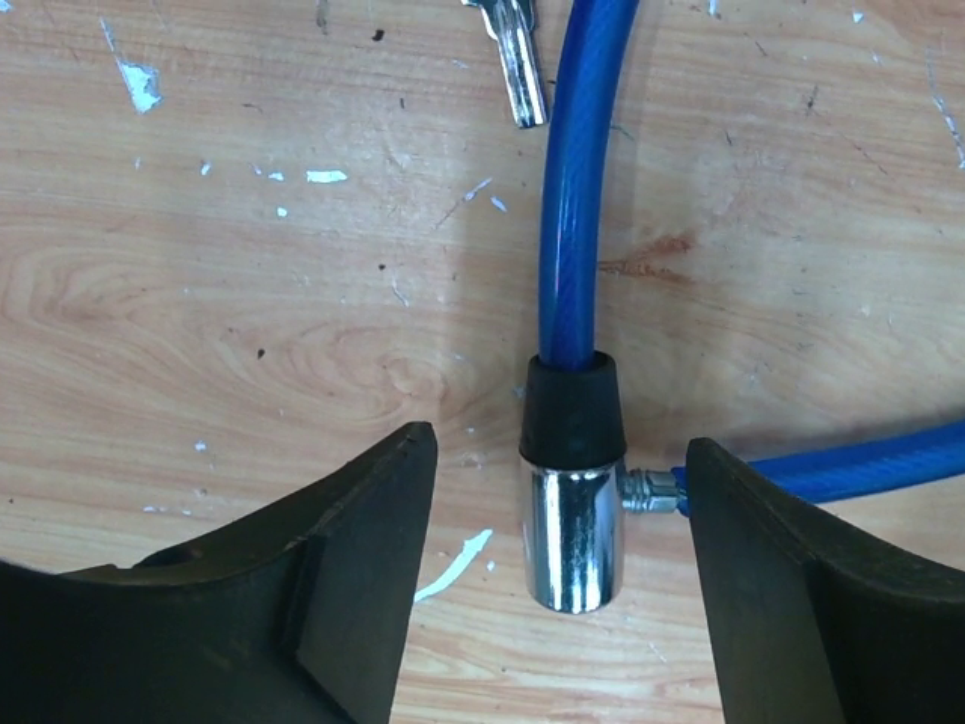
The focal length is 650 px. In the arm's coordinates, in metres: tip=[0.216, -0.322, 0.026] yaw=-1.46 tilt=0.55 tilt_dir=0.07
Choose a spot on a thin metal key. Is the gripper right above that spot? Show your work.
Thin metal key: at (516, 46)
Where the gripper would land: (558, 449)
Gap right in the picture ≈ -0.010 m
Gap up in the picture ≈ 0.085 m
Picture right, in the arm's axes = (cos(yaw), sin(yaw)) = (cos(-1.46), sin(-1.46)) = (0.111, -0.994)
Picture up, in the arm's axes = (-sin(yaw), cos(yaw)) = (0.994, 0.111)
Move = gap right × picture right + gap up × picture up = -0.010 × (0.111, -0.994) + 0.085 × (0.994, 0.111) = (0.083, 0.019) m
New position = tip + move = (0.216, -0.322) + (0.083, 0.019) = (0.299, -0.303) m
Length of the move = √(0.083² + 0.019²) = 0.085 m
Lined up (within 0.02 m)? 0.085 ≥ 0.02, so no
